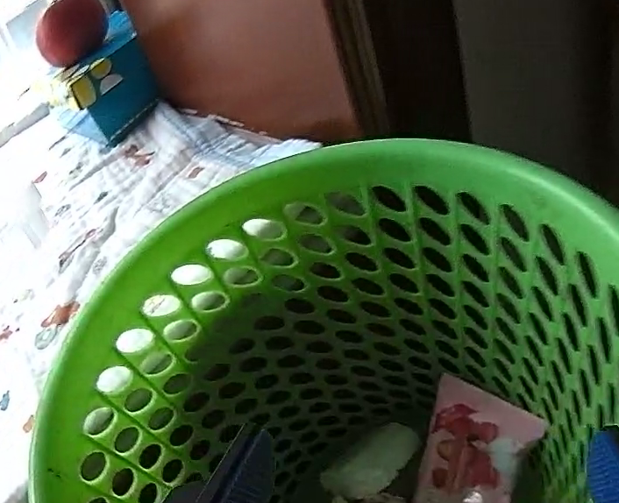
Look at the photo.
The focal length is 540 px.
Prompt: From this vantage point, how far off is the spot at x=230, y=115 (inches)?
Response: Roughly 18.0 in from the viewpoint.

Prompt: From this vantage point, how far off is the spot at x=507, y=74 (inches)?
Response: Roughly 15.8 in from the viewpoint.

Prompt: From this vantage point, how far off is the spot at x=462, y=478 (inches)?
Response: Roughly 13.0 in from the viewpoint.

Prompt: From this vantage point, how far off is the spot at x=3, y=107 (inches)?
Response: Roughly 32.3 in from the viewpoint.

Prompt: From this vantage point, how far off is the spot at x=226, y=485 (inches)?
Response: Roughly 3.7 in from the viewpoint.

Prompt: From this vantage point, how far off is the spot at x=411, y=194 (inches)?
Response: Roughly 10.9 in from the viewpoint.

